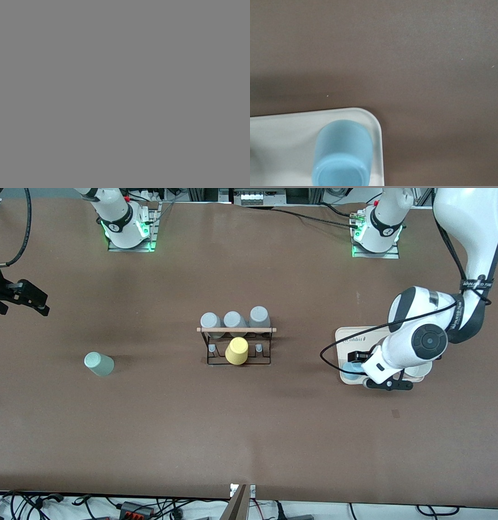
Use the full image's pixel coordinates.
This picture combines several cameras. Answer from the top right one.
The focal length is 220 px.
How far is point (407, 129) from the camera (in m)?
0.285
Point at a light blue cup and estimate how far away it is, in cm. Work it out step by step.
Position in the image: (341, 164)
Opposite edges: (314, 158), (371, 165)
Apparent span = √((371 − 314)² + (165 − 158)²) = 57 px
Actual span ≈ 5.8 cm
Distance = focal length × actual span / apparent span = 220 × 5.8 / 57 = 22.4 cm
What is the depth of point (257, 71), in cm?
26.3
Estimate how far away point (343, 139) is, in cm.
22.7
